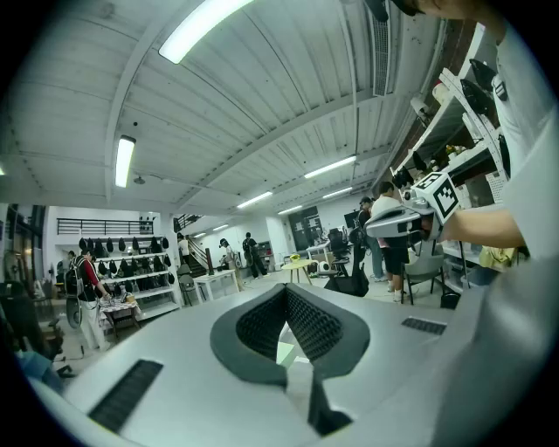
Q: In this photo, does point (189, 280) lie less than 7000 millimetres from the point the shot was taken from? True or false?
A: True.
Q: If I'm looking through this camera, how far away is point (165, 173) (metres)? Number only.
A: 2.008
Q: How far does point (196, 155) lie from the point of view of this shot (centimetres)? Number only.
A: 191.9
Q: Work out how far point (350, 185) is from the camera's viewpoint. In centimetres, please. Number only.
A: 487.3
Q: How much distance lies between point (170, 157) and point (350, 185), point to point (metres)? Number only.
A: 5.632
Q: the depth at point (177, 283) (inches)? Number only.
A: 106.9
